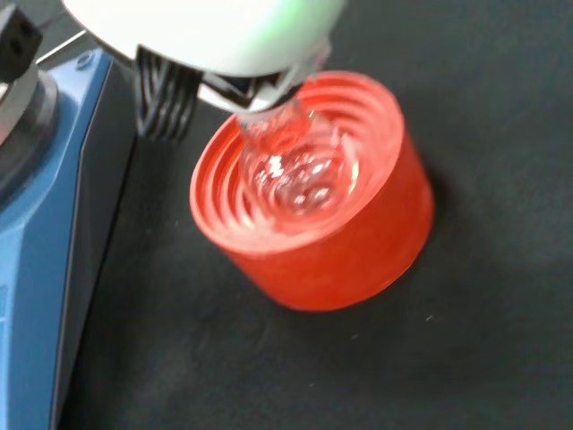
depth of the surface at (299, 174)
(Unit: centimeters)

21.7 centimeters

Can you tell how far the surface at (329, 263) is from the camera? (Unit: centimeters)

20.3 centimeters

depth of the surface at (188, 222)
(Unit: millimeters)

299 millimeters

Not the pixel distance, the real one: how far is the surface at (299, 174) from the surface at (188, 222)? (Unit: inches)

4.0 inches

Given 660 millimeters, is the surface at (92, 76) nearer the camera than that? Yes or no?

Yes

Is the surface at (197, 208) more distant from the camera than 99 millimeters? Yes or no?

Yes

